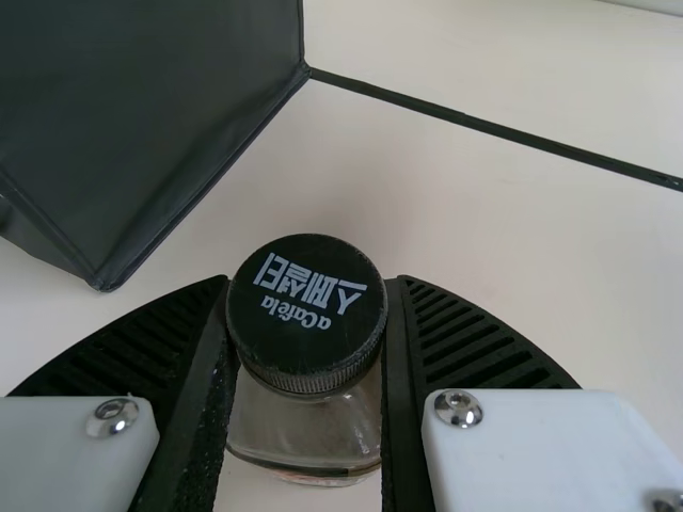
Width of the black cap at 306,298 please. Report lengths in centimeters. about 3.9 centimeters
